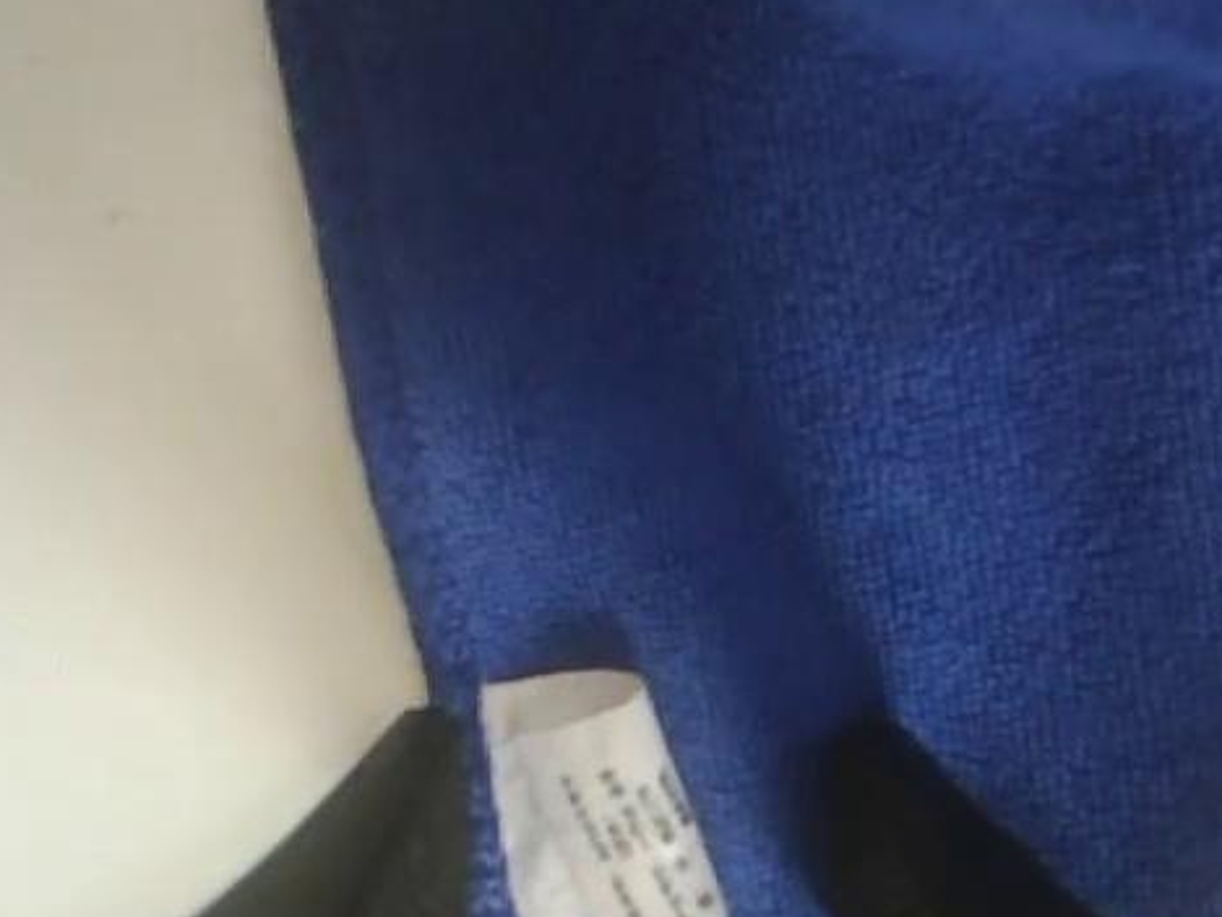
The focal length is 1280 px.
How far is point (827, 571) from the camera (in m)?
0.117
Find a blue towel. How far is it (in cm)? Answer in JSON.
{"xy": [928, 313], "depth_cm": 11.3}
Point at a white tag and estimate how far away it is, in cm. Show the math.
Position in the image: (605, 853)
Opposite edges: (501, 836), (685, 802)
Size in pixels = sqrt((685 - 501)^2 + (836 - 802)^2) = 187 px
True size ≈ 1.8 cm
Depth = focal length * true size / size in pixels = 1280 * 1.8 / 187 = 12.3 cm
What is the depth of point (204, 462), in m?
0.124
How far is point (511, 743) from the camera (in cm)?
11.9
